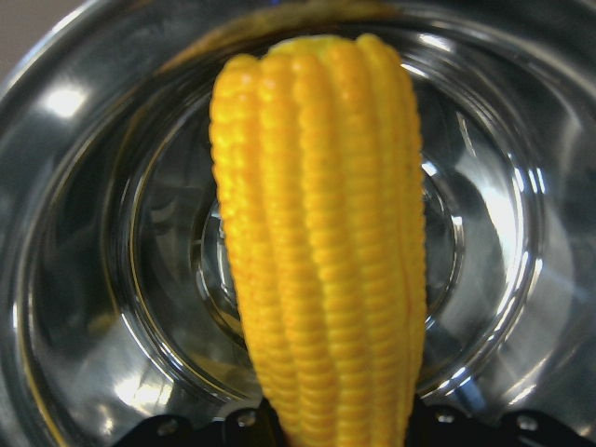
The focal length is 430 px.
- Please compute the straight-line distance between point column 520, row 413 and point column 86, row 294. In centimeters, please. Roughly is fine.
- Around 16 cm, point to point.
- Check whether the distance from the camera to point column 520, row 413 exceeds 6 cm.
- yes
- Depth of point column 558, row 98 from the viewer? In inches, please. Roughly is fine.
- Roughly 6 in.
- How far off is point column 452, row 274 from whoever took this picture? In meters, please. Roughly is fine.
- Roughly 0.22 m.
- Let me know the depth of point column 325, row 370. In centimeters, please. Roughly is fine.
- Looks like 11 cm.
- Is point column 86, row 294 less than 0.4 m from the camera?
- yes
